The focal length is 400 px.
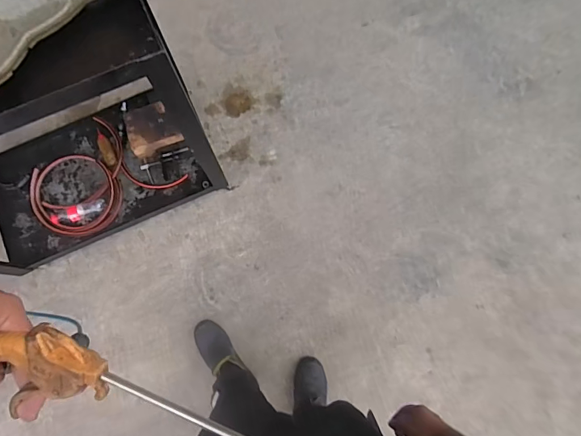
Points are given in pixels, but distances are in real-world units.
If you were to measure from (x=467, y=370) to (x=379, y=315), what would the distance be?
355mm

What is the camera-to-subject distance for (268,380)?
1364mm

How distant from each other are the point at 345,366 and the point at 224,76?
121.5cm

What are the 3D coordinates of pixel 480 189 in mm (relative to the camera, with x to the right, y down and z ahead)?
(680, -103, 1475)

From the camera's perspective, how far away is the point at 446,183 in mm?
1489

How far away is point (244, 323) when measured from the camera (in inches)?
55.63

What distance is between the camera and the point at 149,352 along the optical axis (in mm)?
1386

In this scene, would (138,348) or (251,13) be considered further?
(251,13)

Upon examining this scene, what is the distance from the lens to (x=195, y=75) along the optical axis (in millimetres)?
1601

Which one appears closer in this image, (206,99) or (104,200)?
(104,200)

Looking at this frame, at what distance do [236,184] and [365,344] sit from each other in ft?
2.422

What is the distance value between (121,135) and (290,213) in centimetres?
69.2

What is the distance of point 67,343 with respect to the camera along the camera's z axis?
245 mm

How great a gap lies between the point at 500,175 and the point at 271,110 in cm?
88.1

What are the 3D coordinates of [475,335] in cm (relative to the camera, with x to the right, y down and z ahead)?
(65.1, 41.7, 145.6)

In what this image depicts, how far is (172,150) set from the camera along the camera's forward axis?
1.433 metres

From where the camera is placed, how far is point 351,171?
1.493 m

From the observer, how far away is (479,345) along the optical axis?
1.451m

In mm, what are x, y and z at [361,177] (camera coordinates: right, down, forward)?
(260, -151, 1498)

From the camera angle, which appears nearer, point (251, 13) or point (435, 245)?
point (435, 245)

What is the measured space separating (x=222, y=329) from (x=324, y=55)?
1136 millimetres
